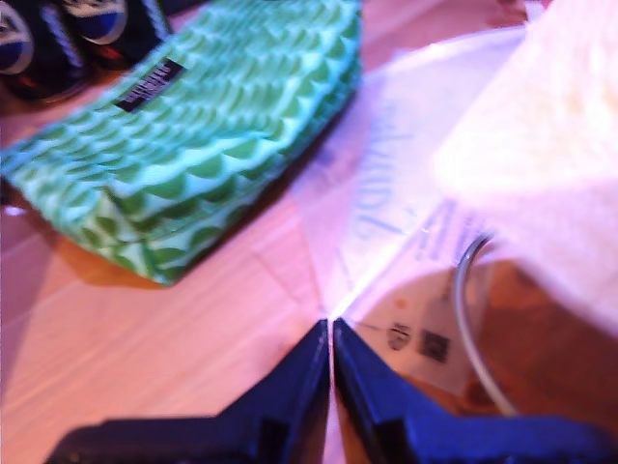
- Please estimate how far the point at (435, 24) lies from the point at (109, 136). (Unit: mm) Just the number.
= 253
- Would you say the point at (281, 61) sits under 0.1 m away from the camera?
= No.
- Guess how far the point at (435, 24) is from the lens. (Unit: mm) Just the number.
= 340
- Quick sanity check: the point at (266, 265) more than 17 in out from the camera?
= No.
